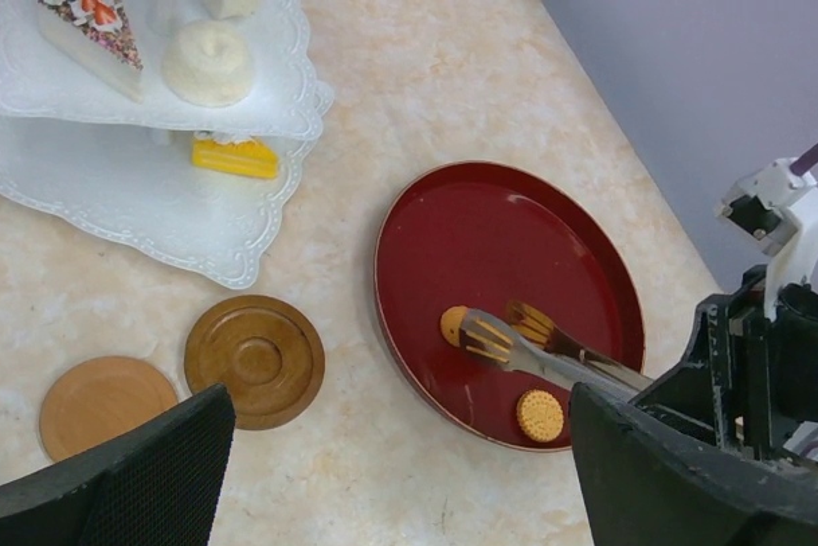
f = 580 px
- Give me the side offset to the cake slice seen at column 104, row 32, measured from the fingertips. Measure in centimeters.
- About 17.5 cm left.
- Relative to where the hand is now, is the orange disc seen at column 112, row 393 left or right?
- I'd say left.
- Must the end effector translate rightward to align with the white tiered stand seen at column 53, row 141?
- no
- How far does the hand need to go straight ahead to be even with the orange disc seen at column 112, row 393? Measure in centimeters.
- 14.7 cm more.
